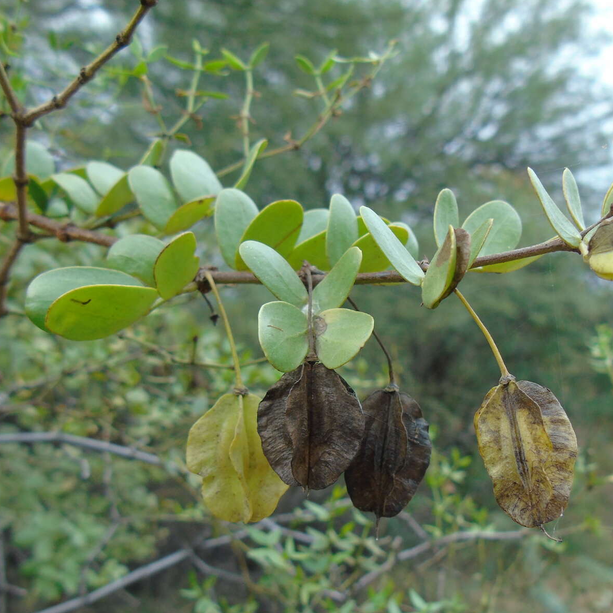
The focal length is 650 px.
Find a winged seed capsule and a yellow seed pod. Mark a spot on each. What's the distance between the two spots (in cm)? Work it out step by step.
Winged seed capsule: at (526, 451), depth ≈ 11.6 cm
Yellow seed pod: at (233, 461), depth ≈ 12.1 cm
Offset across the image ≈ 5.3 cm
Depth offset = 12.1 − 11.6 = 0.5 cm
Total distance = √(offset across the image² + depth offset²) = √(5.3² + 0.5²) = 5.3 cm
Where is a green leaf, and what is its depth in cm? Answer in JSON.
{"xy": [67, 284], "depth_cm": 12.3}
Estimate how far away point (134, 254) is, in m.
0.13
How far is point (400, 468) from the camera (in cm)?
12.8
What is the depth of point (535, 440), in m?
0.12
